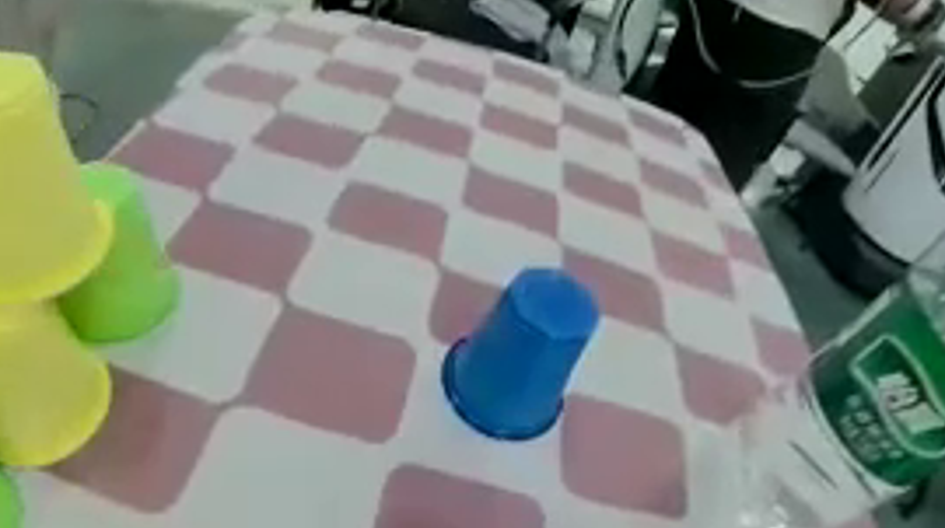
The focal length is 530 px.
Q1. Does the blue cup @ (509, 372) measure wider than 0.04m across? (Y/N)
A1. Y.

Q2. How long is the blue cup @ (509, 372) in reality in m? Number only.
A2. 0.089

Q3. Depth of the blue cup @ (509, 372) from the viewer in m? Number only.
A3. 0.244

